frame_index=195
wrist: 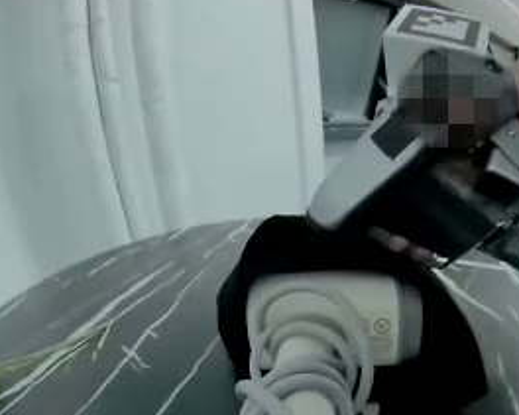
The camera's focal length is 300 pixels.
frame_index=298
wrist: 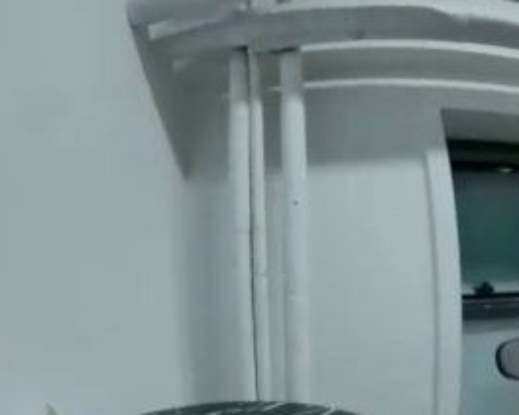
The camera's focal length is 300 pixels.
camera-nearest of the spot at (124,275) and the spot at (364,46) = spot at (124,275)
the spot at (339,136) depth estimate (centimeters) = 122.4
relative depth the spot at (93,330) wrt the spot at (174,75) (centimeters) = -66.9
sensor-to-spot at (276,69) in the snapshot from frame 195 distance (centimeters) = 110.3
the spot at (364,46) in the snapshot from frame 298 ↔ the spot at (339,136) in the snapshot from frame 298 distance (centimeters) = 38.9
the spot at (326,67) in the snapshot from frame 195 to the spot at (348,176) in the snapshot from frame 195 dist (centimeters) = 175.4
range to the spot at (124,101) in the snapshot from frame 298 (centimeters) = 93.9
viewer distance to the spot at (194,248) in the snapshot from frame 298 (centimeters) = 121.1
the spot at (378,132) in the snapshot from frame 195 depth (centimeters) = 16.3
